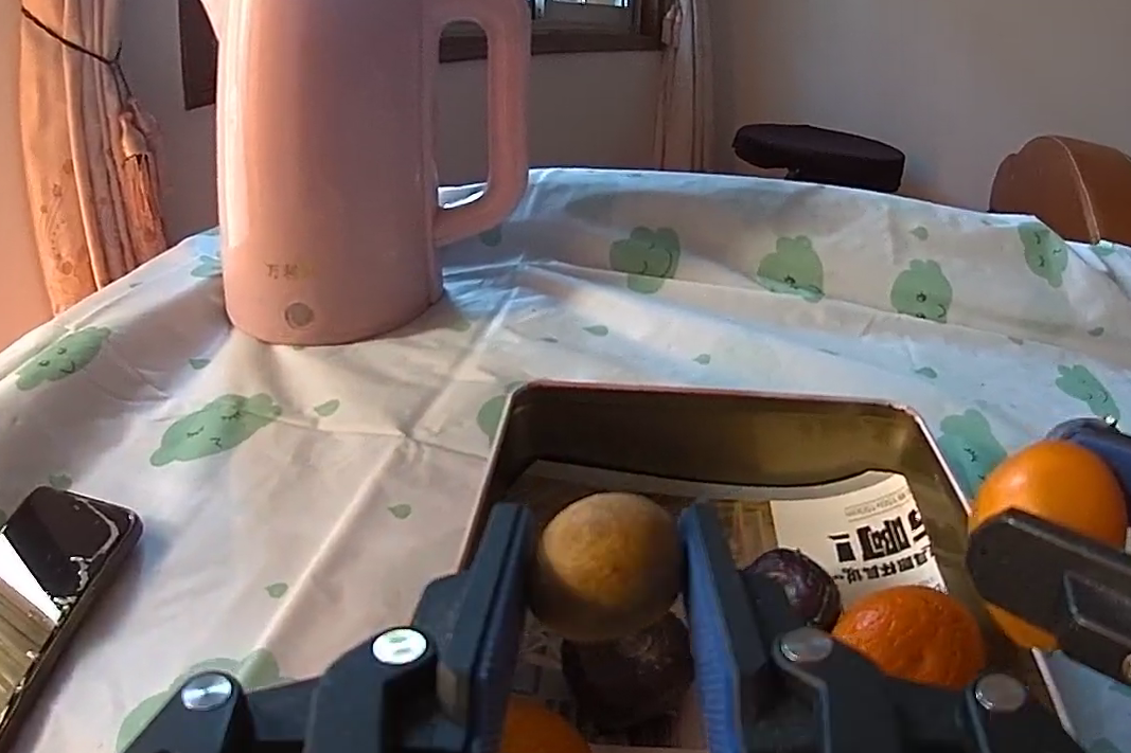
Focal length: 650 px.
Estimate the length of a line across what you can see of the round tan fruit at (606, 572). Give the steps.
Real span ~ 2.6 cm
Edge pixels: (606, 492), (606, 641)
Span in pixels = 641 - 492 = 149 px
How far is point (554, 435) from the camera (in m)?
0.241
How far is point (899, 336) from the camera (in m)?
0.370
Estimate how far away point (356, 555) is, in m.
0.208
